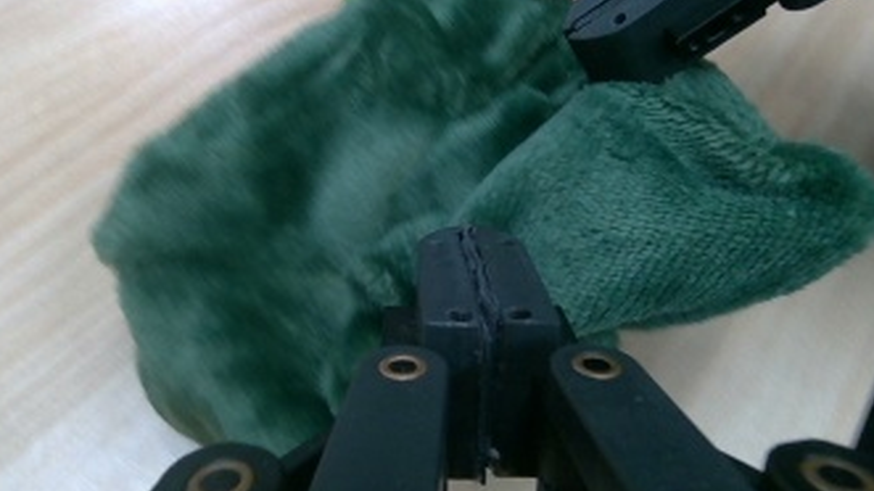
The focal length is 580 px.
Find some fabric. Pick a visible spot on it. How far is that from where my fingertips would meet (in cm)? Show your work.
Where the fingertips would meet: at (453, 281), depth ≈ 11.4 cm
Fabric: at (418, 122), depth ≈ 15.0 cm
Forward = object depth - fingertip depth = 15.0 - 11.4 = 3.6 cm
Right of the fingertips ≈ -0.6 cm
Down from the fingertips ≈ -3.9 cm
Total distance = √(forward² + right² + down²) = √(3.6² + (-0.6)² + (-3.9)²) = 5.3 cm
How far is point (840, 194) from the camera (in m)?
0.101
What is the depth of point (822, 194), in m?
0.103
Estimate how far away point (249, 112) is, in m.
0.138
